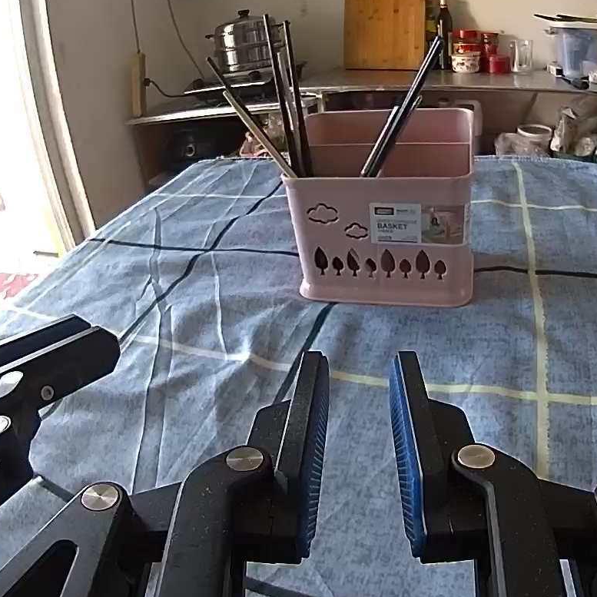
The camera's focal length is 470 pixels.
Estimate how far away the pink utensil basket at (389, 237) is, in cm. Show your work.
Real size ≈ 13.9 cm
Edges: (290, 207), (469, 207)
Size in the image = 469 - 290 = 179 px
Distance from the camera = focal length · real size / size in the image = 470 · 13.9 / 179 = 36.5 cm
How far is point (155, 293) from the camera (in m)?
0.429
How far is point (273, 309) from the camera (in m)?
0.390
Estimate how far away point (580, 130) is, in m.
1.483
